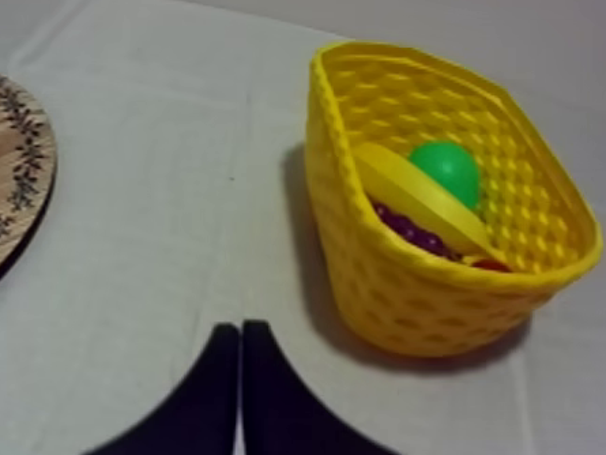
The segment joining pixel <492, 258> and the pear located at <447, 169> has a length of 3 in.
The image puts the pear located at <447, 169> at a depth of 15 in.
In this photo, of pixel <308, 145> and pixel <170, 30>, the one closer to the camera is pixel <308, 145>.
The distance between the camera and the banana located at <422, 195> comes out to 14 in.
